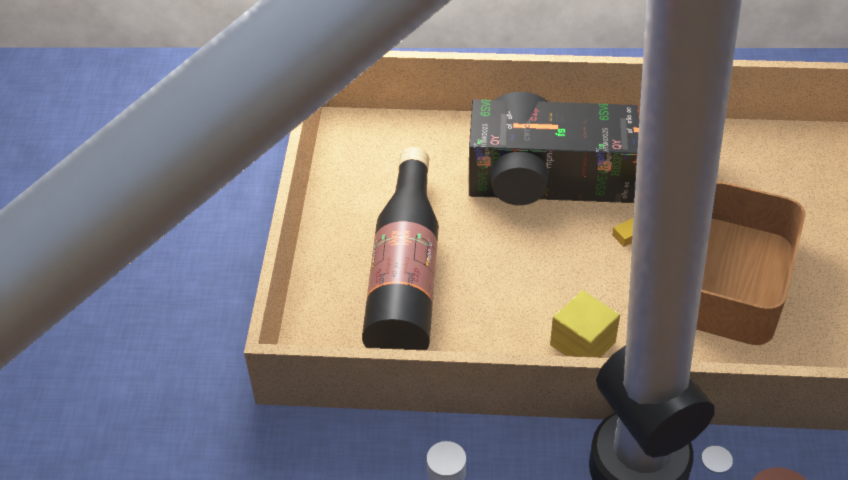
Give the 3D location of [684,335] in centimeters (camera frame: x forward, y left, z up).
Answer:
(78.8, -17.7, -6.5)

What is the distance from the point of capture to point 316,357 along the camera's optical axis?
0.958m

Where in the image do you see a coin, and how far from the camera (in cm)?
[717,459], 96.7 cm

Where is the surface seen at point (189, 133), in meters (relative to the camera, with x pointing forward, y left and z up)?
(0.439, 0.089, 0.040)

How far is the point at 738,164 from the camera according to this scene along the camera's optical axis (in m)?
1.200

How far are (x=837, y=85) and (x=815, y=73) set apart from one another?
3.0cm

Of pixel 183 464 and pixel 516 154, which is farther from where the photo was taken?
pixel 516 154

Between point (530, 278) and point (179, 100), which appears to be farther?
point (530, 278)

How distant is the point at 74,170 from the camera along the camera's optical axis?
44.1 centimetres

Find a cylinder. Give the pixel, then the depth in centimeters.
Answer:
[446, 462], 94.7 centimeters

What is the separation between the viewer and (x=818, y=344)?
41.07 inches

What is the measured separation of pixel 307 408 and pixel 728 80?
0.526m

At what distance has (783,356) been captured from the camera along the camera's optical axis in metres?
1.035

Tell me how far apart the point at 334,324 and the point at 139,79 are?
0.432 metres

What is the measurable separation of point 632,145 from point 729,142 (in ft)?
0.518

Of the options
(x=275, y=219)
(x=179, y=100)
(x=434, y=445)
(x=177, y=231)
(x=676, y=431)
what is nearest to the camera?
(x=179, y=100)

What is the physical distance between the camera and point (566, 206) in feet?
3.822

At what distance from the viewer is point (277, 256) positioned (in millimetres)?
1040

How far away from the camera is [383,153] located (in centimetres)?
122.2
